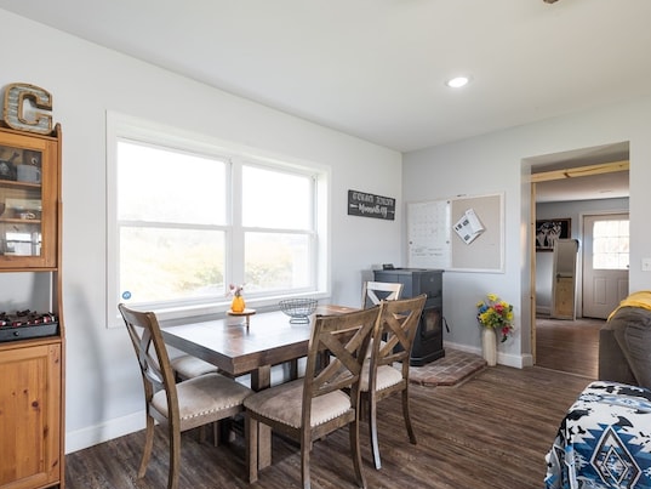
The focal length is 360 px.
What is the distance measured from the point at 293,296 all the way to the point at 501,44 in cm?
262

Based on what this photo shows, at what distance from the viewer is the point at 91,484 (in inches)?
75.5

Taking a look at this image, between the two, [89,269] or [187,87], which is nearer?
[89,269]

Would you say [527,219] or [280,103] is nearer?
[280,103]

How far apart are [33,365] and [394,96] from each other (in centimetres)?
307

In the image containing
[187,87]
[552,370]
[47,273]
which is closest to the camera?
[47,273]

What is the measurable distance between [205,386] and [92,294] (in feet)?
3.27

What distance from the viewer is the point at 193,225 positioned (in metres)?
2.91

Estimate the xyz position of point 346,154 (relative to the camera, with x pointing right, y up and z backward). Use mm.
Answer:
(231, 1015, -4145)

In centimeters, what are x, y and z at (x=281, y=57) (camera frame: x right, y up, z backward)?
(-30, 128, -251)

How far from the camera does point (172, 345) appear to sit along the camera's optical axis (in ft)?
7.07

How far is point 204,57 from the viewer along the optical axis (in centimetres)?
250

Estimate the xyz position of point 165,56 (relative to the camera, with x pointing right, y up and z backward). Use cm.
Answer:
(-109, 128, -249)

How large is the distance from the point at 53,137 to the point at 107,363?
1424 mm

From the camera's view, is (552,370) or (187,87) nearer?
(187,87)

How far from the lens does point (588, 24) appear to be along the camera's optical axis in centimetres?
215

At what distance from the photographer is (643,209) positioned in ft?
10.2

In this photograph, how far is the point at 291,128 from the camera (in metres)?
3.56

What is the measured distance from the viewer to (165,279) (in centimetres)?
278

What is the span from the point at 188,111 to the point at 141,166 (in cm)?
56

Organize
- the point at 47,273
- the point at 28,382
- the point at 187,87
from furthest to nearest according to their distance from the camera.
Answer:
the point at 187,87
the point at 47,273
the point at 28,382

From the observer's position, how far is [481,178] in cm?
419

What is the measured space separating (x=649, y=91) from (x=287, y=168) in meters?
3.15
